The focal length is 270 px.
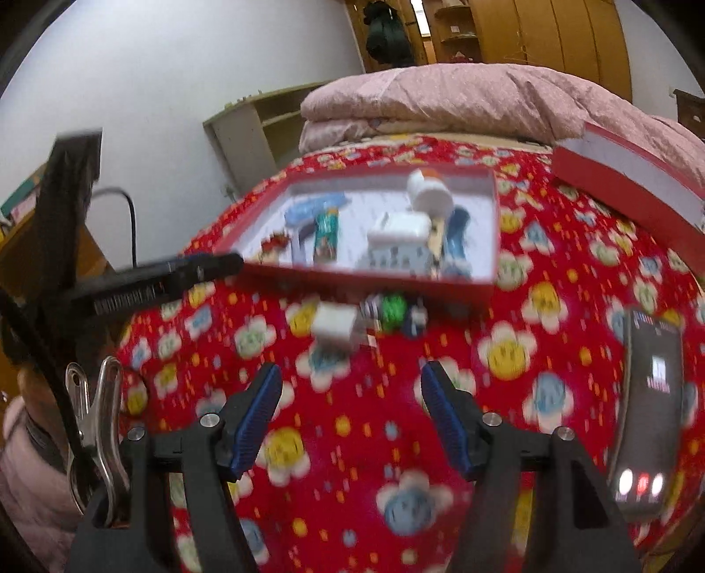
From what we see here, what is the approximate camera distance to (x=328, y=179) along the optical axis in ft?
1.127

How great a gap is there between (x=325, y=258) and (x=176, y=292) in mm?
151

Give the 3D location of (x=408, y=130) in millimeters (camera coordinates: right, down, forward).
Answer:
(151, -452, 632)

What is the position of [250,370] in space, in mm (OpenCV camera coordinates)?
(-82, 59, 199)

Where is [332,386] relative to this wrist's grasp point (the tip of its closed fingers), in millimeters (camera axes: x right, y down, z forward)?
(-15, 24, 45)

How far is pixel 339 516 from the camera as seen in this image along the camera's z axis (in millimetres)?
117

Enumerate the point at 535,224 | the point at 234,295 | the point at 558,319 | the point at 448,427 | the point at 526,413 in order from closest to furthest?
the point at 448,427 → the point at 526,413 → the point at 558,319 → the point at 535,224 → the point at 234,295

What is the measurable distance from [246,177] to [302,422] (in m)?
1.565

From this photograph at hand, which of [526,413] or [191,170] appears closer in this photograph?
[526,413]

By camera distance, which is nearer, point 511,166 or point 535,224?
point 535,224

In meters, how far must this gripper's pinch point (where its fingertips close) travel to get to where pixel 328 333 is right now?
0.051

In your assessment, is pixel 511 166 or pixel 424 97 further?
pixel 424 97

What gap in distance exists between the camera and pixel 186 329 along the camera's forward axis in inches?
10.05

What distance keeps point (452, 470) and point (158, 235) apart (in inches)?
59.12

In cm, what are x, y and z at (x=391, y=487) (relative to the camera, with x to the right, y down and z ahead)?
(2.2, 10.7, 12.4)

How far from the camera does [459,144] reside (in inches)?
16.95

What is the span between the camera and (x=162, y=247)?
1144 mm

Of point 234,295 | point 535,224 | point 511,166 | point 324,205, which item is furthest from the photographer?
point 511,166

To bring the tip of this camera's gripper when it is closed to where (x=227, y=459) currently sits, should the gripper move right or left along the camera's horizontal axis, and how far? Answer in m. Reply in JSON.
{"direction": "left", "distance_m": 0.036}

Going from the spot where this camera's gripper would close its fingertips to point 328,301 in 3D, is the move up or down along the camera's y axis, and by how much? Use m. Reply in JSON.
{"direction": "up", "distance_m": 0.032}

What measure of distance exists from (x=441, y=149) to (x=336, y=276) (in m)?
0.376

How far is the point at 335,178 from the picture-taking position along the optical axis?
1.111ft

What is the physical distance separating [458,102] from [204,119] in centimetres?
136.6

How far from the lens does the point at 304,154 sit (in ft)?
2.697

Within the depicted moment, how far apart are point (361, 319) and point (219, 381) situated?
130 mm

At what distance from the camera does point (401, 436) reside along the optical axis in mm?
142

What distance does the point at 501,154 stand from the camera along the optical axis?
0.380m
